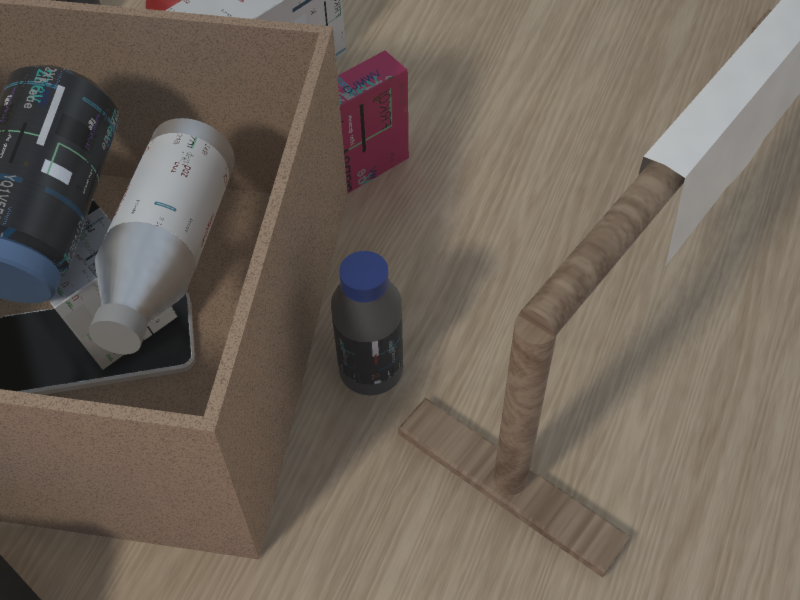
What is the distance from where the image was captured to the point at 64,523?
63.8 centimetres

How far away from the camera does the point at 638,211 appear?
537mm

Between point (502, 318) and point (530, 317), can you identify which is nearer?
point (530, 317)

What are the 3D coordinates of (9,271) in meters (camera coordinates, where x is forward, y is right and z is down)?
(0.598, -0.229, -0.017)

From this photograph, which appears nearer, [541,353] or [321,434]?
[541,353]

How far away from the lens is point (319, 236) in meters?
0.708

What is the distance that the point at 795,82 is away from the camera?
662 mm

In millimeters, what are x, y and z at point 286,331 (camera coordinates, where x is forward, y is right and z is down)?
(637, -71, 20)

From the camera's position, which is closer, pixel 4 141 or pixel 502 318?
pixel 4 141

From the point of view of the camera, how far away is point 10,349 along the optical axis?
2.348 feet

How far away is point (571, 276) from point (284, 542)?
26.3 cm

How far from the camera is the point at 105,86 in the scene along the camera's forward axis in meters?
0.736

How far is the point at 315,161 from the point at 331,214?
0.280 feet

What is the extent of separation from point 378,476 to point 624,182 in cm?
31.8

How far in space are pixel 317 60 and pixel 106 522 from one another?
316 mm

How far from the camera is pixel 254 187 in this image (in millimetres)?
803

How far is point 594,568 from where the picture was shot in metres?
0.623

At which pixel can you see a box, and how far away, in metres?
(373, 118), 0.764 metres
